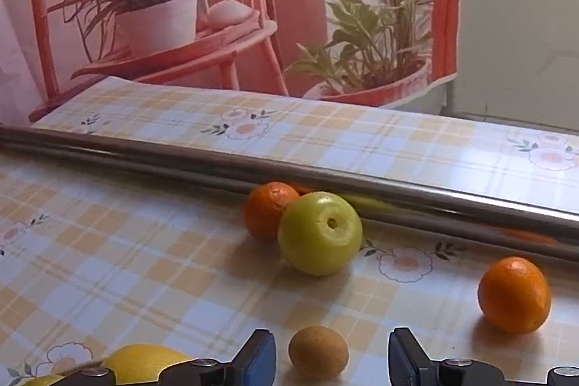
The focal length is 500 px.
how wide would u say the small brown fruit is
In inches, please. A rough figure will do. Write numbers in words. Answer: one inch
I need the actual distance from the small brown fruit at (318, 352) to the metal pole at (422, 205), not the on-screen one. In inches, please. A rough figure will do. Write numbers in words. Answer: five inches
The metal pole is how far from the camera? In inches, please. A rough figure will do. Write numbers in words. Answer: twelve inches
